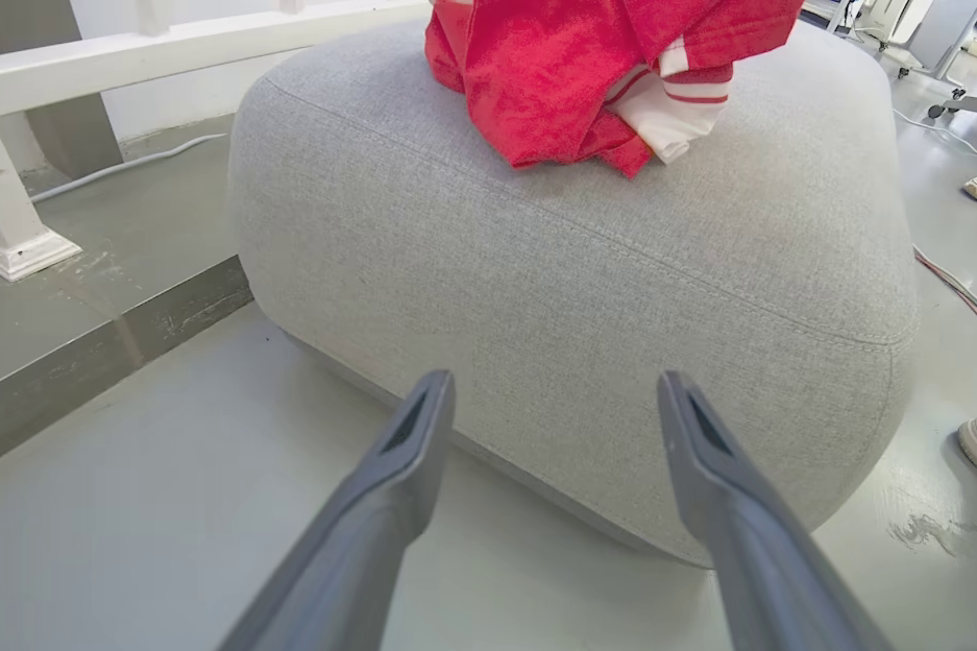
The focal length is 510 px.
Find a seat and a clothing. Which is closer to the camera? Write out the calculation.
Seat: pixel (548, 271), depth ≈ 32.6 cm
Clothing: pixel (559, 72), depth ≈ 29.4 cm
Depths: 29.4 < 32.6
Closer to the camera: clothing
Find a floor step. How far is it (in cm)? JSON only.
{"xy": [58, 366], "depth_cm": 46.3}
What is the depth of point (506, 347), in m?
0.357
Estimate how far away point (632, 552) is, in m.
0.508
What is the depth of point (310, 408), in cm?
55.4
